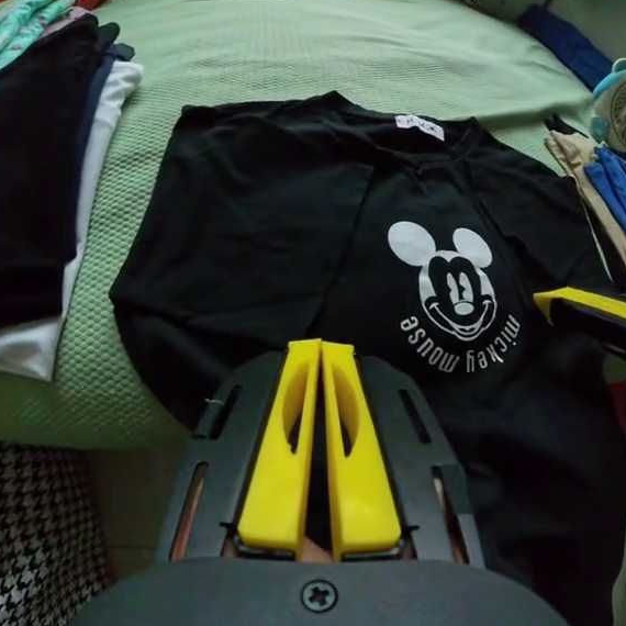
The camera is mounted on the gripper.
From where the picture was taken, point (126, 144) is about 28.3 cm away.
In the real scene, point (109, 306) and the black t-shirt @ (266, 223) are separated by 15.7 cm, point to point.
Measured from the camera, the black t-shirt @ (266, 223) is 27.4 cm away.
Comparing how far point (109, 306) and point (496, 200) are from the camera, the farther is point (496, 200).
